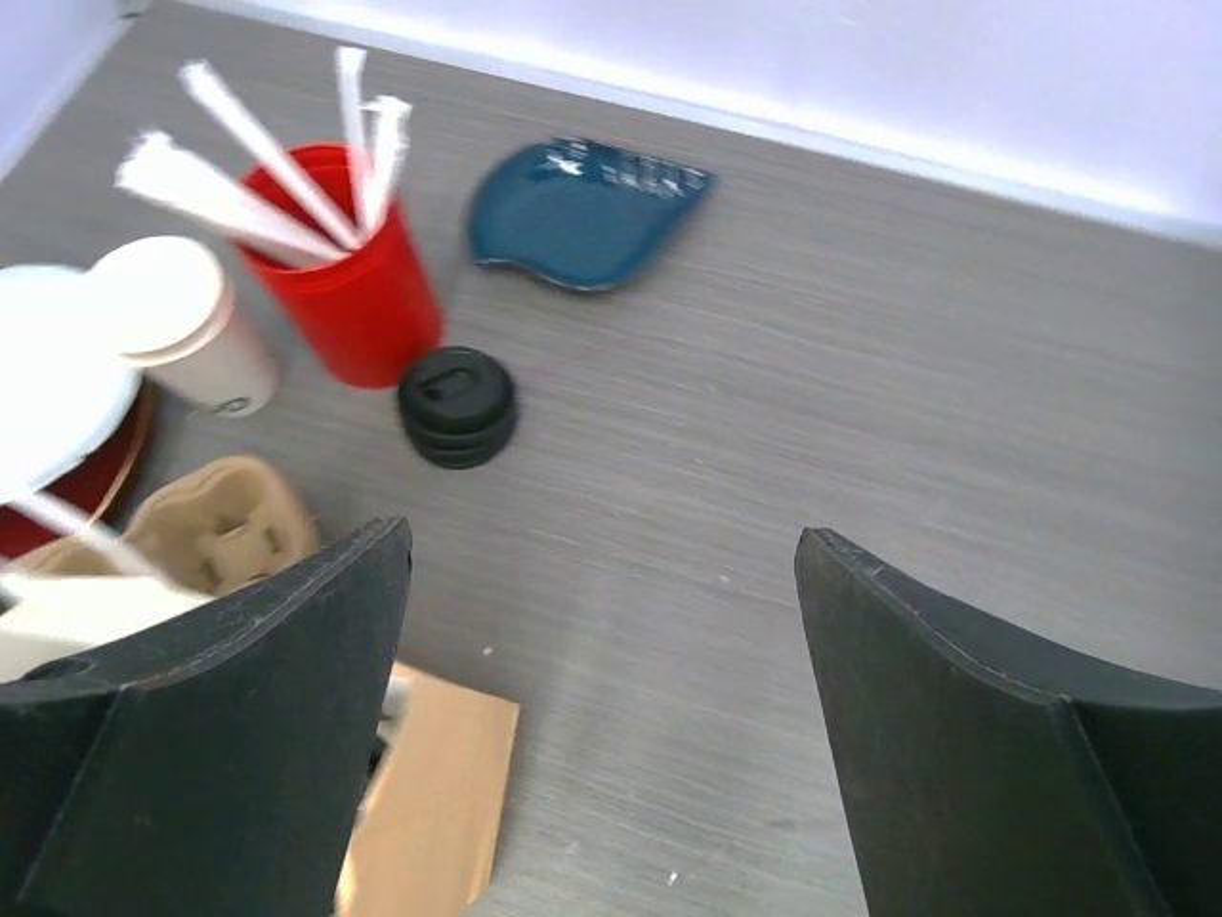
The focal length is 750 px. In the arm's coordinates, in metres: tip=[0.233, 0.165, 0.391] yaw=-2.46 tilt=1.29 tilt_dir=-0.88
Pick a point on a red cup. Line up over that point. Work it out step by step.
Red cup: pixel (367, 314)
Where the gripper would land: (625, 718)
Gap right in the image: about -0.177 m
Gap up in the image: about 0.252 m
Image right, in the arm's axes = (cos(yaw), sin(yaw)) = (cos(-2.46), sin(-2.46)) = (-0.777, -0.630)
Image up, in the arm's axes = (-sin(yaw), cos(yaw)) = (0.630, -0.777)
Move = gap right * image right + gap up * image up = -0.177 * (-0.777, -0.630) + 0.252 * (0.630, -0.777) = (0.296, -0.084) m
Goal = tip + move = (0.233, 0.165) + (0.296, -0.084) = (0.529, 0.081) m
Length of the move = sqrt(0.296^2 + (-0.084)^2) = 0.308 m
Lined up before moving (within 0.02 m)? 0.308 >= 0.02, so no
